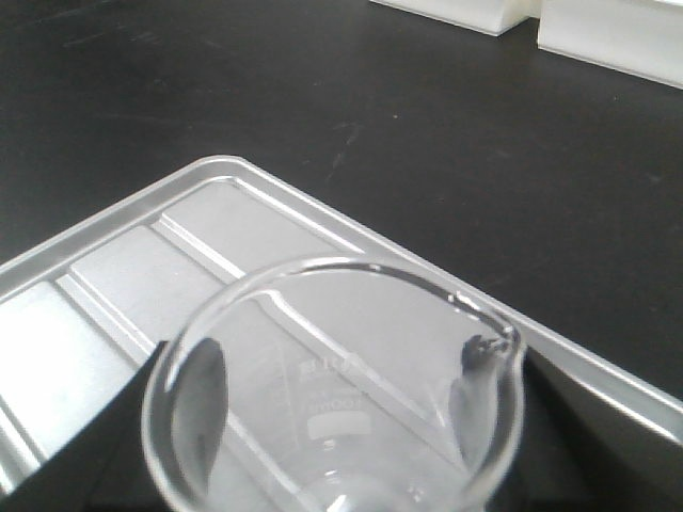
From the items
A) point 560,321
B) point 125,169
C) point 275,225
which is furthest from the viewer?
point 125,169

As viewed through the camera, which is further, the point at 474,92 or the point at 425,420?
the point at 474,92

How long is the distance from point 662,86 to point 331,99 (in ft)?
0.733

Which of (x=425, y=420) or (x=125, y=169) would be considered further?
(x=125, y=169)

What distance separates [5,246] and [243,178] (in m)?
0.115

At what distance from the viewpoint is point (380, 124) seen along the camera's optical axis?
1.086ft

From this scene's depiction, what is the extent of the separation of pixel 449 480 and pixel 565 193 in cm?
17.8

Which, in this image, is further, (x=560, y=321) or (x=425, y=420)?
(x=560, y=321)

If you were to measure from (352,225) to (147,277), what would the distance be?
9.3 cm

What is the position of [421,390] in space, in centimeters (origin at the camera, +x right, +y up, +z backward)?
(2.6, -5.1, -17.8)

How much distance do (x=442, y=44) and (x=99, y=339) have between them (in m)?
0.338

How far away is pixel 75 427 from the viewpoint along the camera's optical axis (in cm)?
17.6

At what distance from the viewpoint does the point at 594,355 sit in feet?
0.638

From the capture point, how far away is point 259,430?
166 mm

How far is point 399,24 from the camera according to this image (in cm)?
45.6

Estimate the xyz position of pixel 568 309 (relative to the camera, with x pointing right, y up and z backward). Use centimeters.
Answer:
(9.2, -2.9, -21.7)

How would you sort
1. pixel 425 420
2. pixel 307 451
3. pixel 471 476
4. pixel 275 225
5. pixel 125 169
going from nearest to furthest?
pixel 471 476 → pixel 307 451 → pixel 425 420 → pixel 275 225 → pixel 125 169

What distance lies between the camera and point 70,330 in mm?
206

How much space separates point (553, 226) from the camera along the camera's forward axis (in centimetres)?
25.6

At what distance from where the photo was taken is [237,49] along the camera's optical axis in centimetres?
42.0

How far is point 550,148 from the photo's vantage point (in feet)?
1.013

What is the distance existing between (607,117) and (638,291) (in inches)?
6.00

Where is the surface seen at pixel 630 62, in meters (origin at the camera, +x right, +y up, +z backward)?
(0.179, 0.110, -0.331)
